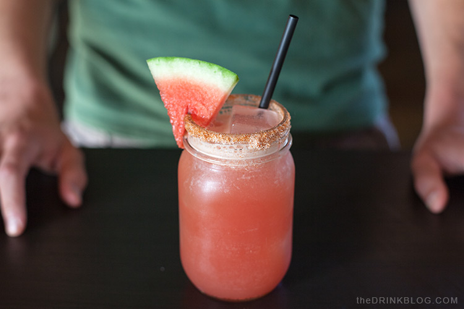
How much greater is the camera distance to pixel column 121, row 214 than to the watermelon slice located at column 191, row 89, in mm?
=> 123
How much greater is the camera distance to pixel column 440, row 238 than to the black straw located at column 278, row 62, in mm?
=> 88
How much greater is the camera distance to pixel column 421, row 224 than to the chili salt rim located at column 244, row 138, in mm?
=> 135
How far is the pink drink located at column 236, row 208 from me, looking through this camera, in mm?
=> 475
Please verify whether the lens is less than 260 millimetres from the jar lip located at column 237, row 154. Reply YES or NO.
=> NO
